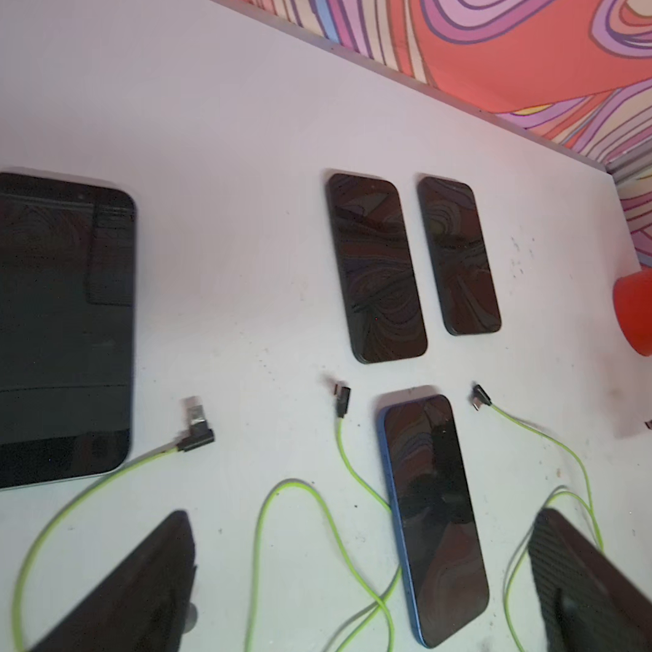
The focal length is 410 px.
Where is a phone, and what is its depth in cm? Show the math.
Position in the image: (40, 422)
Opposite edges: (35, 482), (61, 181)
Span in pixels = sqrt((61 - 35)**2 + (482 - 181)**2) = 302 px
True span ~ 14.6 cm
Depth = focal length * true span / span in pixels = 410 * 14.6 / 302 = 19.8 cm
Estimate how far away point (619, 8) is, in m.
0.439
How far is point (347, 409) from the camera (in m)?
0.294
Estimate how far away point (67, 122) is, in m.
0.246
